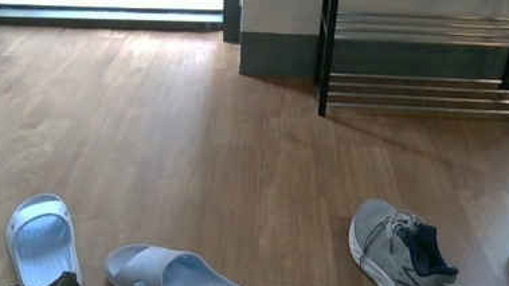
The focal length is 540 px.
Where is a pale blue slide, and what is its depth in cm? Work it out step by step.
Position in the image: (40, 235)
Endpoints: (9, 252), (74, 235)
Apparent size = sqrt((74 - 9)^2 + (252 - 235)^2) = 67 px
True size ≈ 9.5 cm
Distance from the camera = focal length * true size / apparent size = 540 * 9.5 / 67 = 76.6 cm
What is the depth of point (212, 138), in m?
1.14
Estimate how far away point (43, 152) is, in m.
1.08
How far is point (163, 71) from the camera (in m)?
1.46
